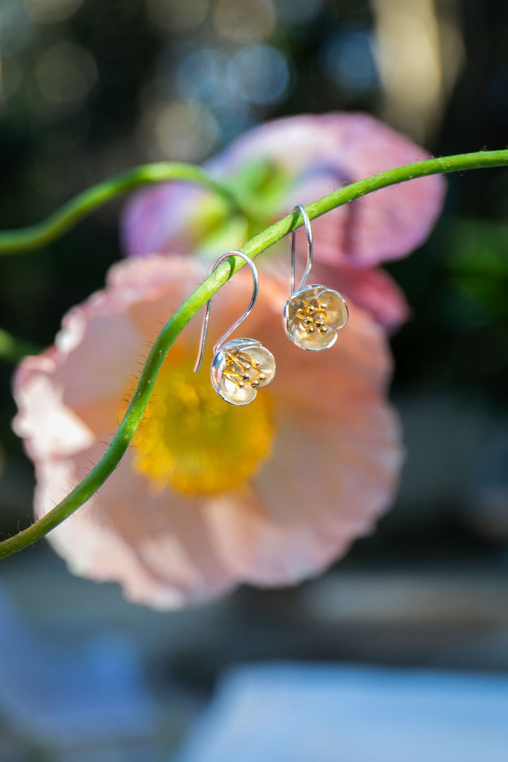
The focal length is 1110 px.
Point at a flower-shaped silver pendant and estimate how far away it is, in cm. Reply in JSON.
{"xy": [315, 317], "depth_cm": 17.5}
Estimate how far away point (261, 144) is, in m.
0.275
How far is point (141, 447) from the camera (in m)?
0.252
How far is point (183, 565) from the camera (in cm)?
25.8
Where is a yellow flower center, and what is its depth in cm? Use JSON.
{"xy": [200, 435], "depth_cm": 26.4}
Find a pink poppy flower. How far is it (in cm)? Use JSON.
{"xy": [203, 444], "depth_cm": 26.3}
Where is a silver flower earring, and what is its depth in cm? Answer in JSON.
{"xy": [238, 353], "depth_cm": 16.9}
